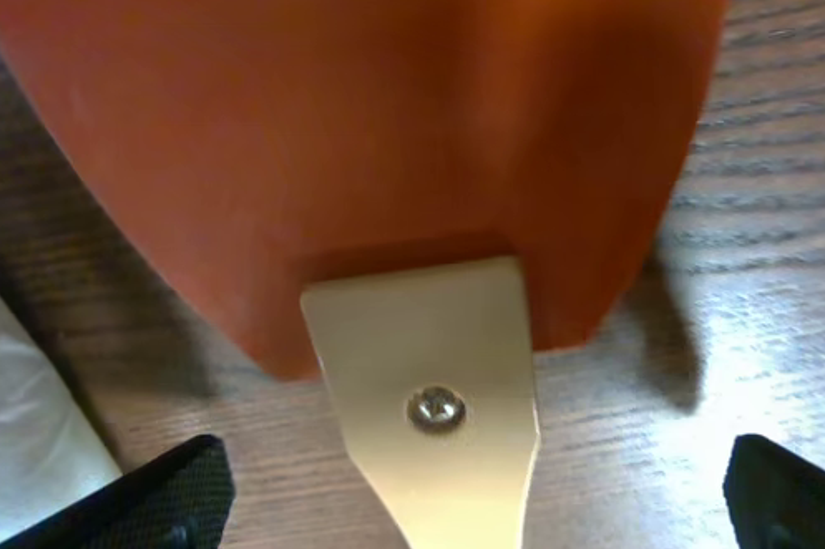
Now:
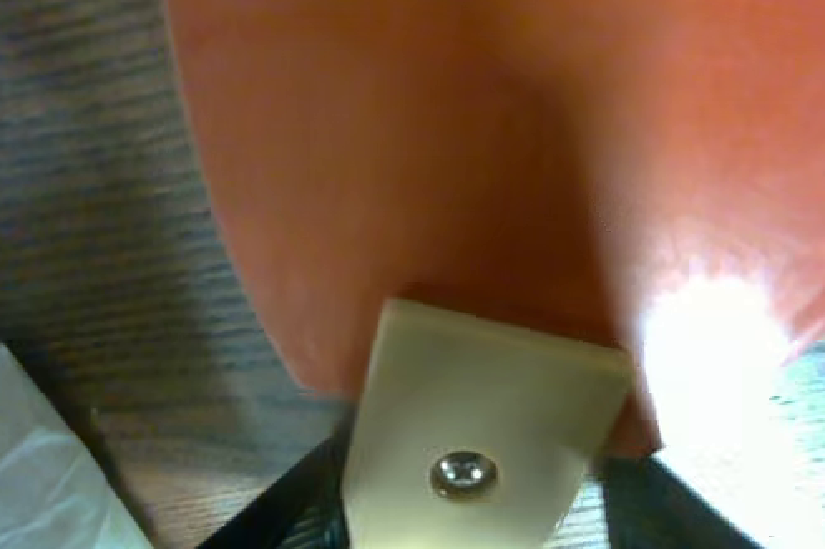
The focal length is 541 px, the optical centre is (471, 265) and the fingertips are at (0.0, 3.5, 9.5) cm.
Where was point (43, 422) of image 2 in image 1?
[7, 331]
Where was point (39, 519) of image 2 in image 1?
[3, 414]
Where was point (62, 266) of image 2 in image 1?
[26, 198]
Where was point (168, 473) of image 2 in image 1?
[129, 395]
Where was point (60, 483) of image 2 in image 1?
[23, 387]
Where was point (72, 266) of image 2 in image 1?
[34, 198]
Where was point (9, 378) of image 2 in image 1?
out of view
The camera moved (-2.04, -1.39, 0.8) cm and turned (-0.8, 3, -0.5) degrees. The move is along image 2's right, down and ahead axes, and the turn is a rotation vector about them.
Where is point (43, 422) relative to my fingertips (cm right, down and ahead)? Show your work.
In image 1: (7, 331)
Lens distortion: small
Corrected for the turn = (7, 331) rotated by (0.8, -3, 0.5) degrees = (-44, 322)
Disparity in y = 322 - 422 = -100 px
Pixels from centre = 322 - 265 = 57 px
Depth = (focal length · move down - pixels from centre · move ahead) / disparity = (541 · (-1.39) - 57 · 0.8) / (-100) = (-751.99 - 45.6) / (-100) = -797.59 / (-100) = 8.0 cm
Right of the camera = (x - centre x) · depth / focal length = (43 - 471) · 8.0 / 541 = -6.3 cm
Down from the camera = (y - centre y) · depth / focal length = (422 - 265) · 8.0 / 541 = 2.3 cm
Offset = (right, down, depth) - fingertips = (-6.3, 2.3, 8.0) - (0.0, 3.5, 9.5) = (-6.3, -1.2, -1.5) cm
Between the fingers? no
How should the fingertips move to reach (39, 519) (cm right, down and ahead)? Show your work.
In image 1: (3, 414)
Lens distortion: small
Corrected for the turn = (3, 414) rotated by (0.8, -3, 0.5) degrees = (-48, 409)
Disparity in y = 409 - 519 = -110 px
Pixels from centre = 409 - 265 = 144 px
Depth = (focal length · move down - pixels from centre · move ahead) / disparity = (541 · (-1.39) - 144 · 0.8) / (-110) = (-751.99 - 115.2) / (-110) = -867.19 / (-110) = 7.9 cm
Right of the camera = (x - centre x) · depth / focal length = (39 - 471) · 7.9 / 541 = -6.3 cm
Down from the camera = (y - centre y) · depth / focal length = (519 - 265) · 7.9 / 541 = 3.7 cm
Offset = (right, down, depth) - fingertips = (-6.3, 3.7, 7.9) - (0.0, 3.5, 9.5) = (-6.3, 0.2, -1.6) cm
Between the fingers? no
